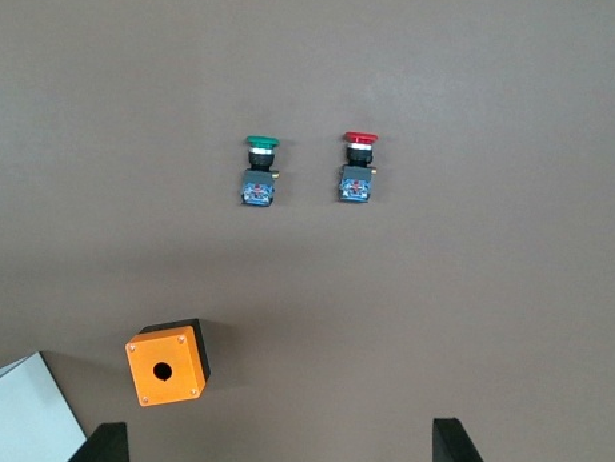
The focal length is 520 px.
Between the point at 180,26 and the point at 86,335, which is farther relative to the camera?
the point at 86,335

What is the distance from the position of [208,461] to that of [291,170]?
39.6 cm

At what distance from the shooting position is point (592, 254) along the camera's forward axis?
2.032 ft

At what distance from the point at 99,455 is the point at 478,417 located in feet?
2.031

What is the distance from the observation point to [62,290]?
2.120ft

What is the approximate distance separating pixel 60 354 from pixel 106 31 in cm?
40.1

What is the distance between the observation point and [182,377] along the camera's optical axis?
0.591 metres

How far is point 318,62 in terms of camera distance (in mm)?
598

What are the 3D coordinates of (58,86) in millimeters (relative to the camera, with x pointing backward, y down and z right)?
(-611, -170, -294)

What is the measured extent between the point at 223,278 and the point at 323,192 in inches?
6.37

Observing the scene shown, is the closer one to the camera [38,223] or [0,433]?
[0,433]

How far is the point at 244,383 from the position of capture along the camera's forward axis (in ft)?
2.156

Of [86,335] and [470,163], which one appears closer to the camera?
[470,163]

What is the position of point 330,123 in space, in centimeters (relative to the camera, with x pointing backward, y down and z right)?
(-60.8, -12.6, 2.7)

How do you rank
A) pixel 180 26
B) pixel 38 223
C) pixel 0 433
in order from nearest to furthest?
pixel 0 433 < pixel 180 26 < pixel 38 223

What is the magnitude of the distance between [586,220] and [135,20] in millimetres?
581

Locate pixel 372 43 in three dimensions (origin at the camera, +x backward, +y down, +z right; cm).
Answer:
(-59.3, -21.5, 7.5)

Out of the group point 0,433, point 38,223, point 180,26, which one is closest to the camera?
point 0,433

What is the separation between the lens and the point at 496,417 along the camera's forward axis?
65.3 centimetres

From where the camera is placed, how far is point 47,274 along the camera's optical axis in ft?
2.112

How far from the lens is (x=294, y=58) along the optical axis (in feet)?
1.963

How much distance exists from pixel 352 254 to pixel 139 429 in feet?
1.186

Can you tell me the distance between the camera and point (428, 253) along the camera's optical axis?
62.6 centimetres
